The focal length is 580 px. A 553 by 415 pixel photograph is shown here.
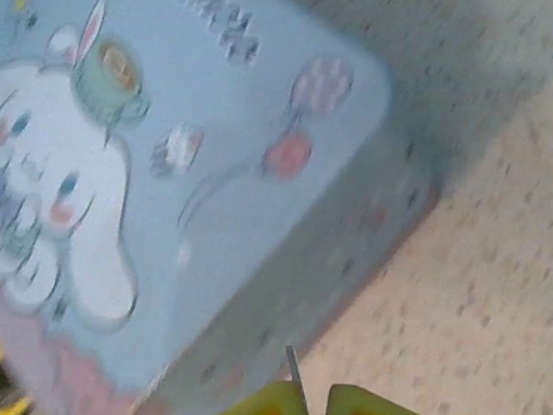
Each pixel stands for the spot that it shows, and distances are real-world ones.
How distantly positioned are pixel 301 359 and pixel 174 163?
0.293 ft

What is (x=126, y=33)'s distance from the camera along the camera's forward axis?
18.4 cm

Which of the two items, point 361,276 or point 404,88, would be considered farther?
point 404,88

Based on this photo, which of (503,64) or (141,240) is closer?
(141,240)

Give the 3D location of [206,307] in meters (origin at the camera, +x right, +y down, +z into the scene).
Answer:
(-0.017, 0.025, 0.146)

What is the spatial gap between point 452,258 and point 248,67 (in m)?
0.096

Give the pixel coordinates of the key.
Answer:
(291,363)

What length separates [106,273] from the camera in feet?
0.529

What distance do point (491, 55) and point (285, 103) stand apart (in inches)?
4.00

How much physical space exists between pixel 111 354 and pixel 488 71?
0.524ft

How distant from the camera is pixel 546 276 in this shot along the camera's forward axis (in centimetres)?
18.2

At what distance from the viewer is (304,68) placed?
151 mm

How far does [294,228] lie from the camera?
0.142 m

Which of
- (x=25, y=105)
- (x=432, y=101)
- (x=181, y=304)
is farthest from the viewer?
(x=432, y=101)

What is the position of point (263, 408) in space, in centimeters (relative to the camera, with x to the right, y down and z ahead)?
(-0.2, 2.9, 8.3)

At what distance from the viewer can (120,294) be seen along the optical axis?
157 mm

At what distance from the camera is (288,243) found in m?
0.144

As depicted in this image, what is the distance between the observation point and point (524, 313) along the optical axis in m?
0.182
